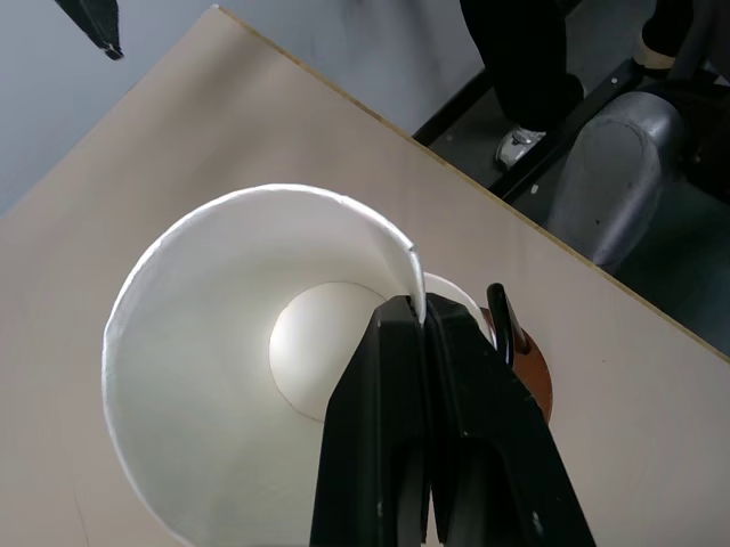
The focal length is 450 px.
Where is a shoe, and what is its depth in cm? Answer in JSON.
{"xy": [520, 139], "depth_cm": 95.0}
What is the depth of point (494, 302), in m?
0.14
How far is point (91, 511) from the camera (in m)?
0.35
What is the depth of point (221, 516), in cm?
9.2
